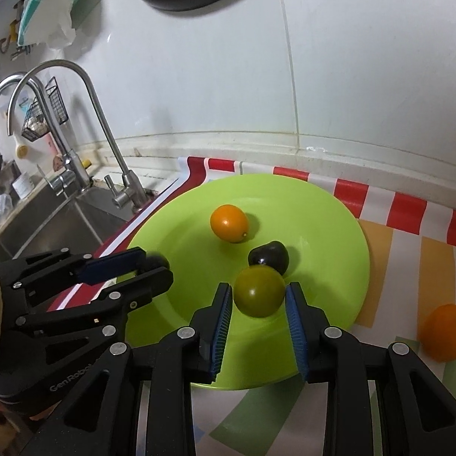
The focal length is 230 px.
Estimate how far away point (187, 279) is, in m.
0.189
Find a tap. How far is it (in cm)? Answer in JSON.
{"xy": [133, 191], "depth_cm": 29.8}
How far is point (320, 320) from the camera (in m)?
0.088
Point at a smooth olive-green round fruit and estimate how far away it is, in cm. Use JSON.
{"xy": [258, 291], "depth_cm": 11.4}
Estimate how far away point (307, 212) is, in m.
0.213
